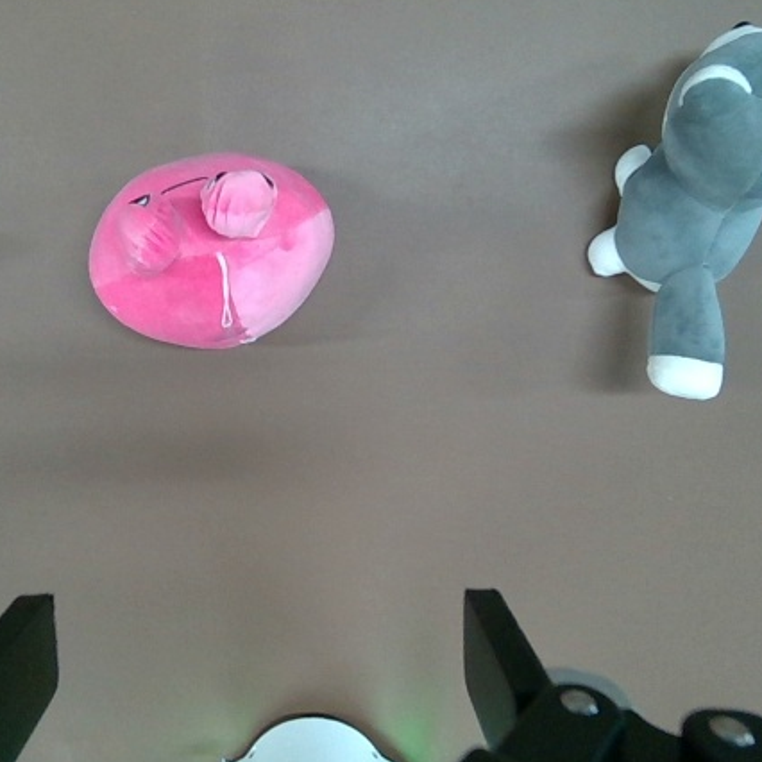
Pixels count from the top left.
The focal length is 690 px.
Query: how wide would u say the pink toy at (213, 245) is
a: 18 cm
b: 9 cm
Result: a
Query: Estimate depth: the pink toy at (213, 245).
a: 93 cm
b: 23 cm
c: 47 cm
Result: c
